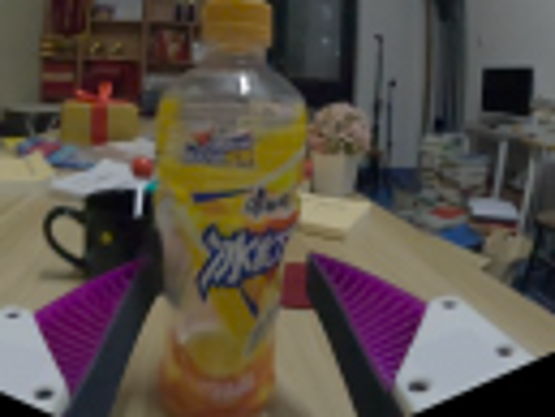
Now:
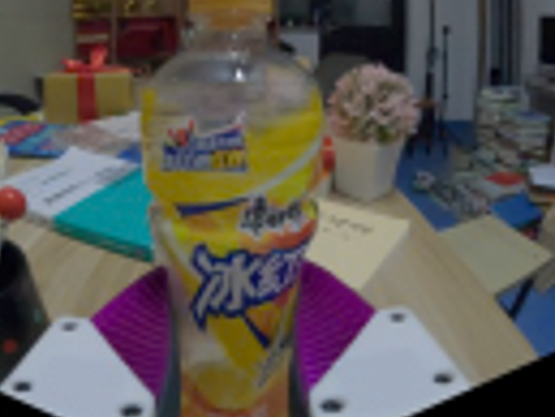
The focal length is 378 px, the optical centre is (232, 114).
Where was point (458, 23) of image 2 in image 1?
[404, 77]
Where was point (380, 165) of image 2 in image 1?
[346, 170]
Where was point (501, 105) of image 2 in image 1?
[443, 149]
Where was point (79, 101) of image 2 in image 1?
[92, 126]
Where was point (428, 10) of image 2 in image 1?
[375, 65]
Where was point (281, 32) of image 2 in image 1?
hidden
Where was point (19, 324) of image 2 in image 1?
hidden
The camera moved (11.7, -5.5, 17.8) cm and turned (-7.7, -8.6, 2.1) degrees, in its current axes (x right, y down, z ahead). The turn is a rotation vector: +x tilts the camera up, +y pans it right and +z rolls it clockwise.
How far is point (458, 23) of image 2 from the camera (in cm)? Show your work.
Same point in image 1: (404, 77)
Lens distortion: too large to triangulate
Depth ≈ 323.6 cm
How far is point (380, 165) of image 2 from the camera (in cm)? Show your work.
Same point in image 1: (346, 170)
Lens distortion: too large to triangulate
Depth ≈ 42.9 cm
